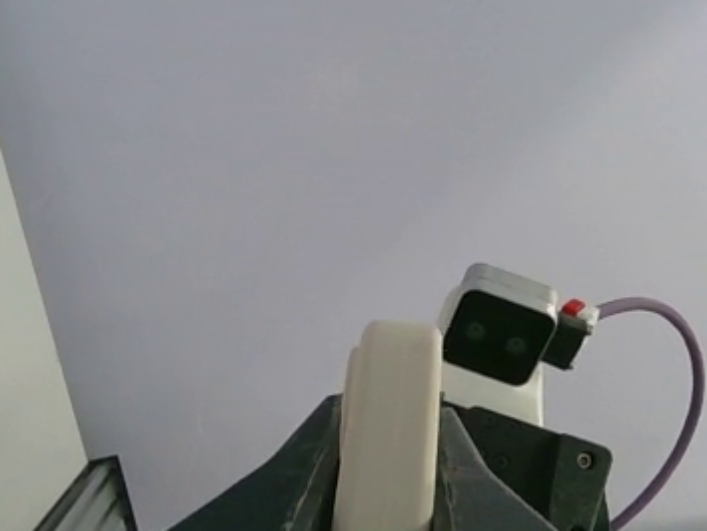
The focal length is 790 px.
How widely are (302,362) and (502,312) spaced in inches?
21.95

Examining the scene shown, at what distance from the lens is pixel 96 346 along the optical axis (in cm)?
83.4

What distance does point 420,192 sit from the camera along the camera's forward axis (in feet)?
2.716

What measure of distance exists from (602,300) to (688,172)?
0.167m

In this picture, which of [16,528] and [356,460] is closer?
[356,460]

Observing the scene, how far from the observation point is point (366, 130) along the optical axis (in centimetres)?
81.0

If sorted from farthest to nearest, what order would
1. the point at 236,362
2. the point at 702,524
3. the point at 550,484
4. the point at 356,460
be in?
1. the point at 702,524
2. the point at 236,362
3. the point at 550,484
4. the point at 356,460

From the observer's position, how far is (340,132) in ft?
2.652

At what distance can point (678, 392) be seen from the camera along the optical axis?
90.4cm

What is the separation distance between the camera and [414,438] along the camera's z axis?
0.102m

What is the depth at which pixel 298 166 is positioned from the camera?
2.666 feet

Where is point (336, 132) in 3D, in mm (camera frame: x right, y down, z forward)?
(-16, -132, 808)

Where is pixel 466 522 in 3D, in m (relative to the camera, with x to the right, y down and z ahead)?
(0.013, 0.029, 0.086)

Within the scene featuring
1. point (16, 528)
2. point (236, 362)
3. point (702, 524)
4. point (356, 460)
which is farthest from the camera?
point (702, 524)

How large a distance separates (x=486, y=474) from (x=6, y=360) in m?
0.662

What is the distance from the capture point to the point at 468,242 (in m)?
0.843

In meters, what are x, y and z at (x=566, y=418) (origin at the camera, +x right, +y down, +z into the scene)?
(0.252, 0.181, 0.903)

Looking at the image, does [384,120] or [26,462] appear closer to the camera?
[26,462]

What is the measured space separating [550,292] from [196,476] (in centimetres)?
64.5

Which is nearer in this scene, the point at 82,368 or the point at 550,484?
the point at 550,484

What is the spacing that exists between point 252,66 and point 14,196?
263 mm

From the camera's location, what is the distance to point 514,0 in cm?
79.2

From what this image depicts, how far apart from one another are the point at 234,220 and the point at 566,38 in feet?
1.263
